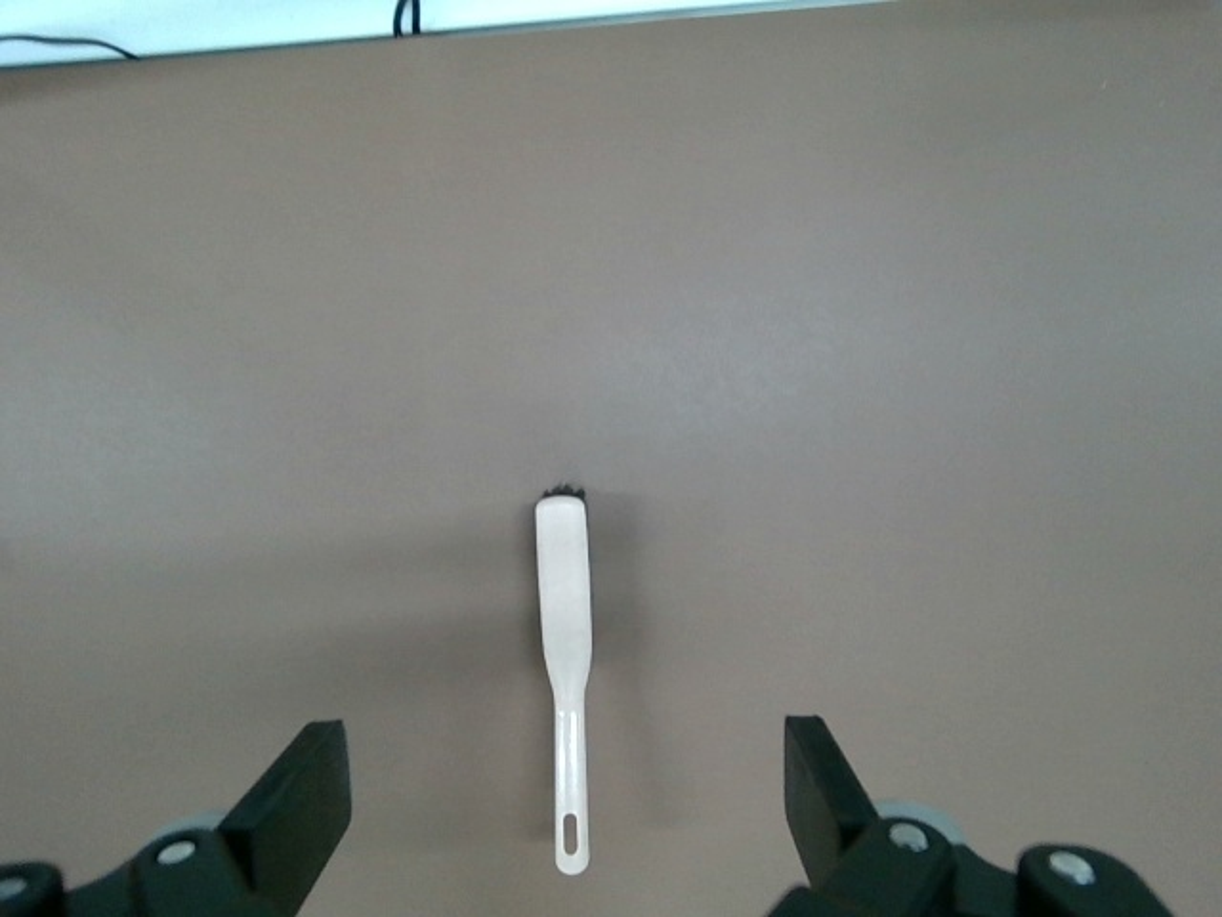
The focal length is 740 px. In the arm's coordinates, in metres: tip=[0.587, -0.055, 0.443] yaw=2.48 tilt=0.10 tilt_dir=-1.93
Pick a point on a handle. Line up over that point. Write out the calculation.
Handle: at (569, 717)
Going straight down, the gripper lands at: (614, 523)
Offset right in the picture ≈ -0.035 m
Offset up in the picture ≈ -0.146 m
Picture right, in the arm's axes = (cos(yaw), sin(yaw)) = (cos(2.48), sin(2.48)) = (-0.789, 0.614)
Picture up, in the arm's axes = (-sin(yaw), cos(yaw)) = (-0.614, -0.789)
Move = offset right × picture right + offset up × picture up = -0.035 × (-0.789, 0.614) + (-0.146) × (-0.614, -0.789) = (0.117, 0.094) m
New position = tip + move = (0.587, -0.055) + (0.117, 0.094) = (0.704, 0.039) m
Distance to move = √(0.117² + 0.094²) = 0.150 m
Lined up to begin with (within 0.02 m)? 0.150 ≥ 0.02, so no
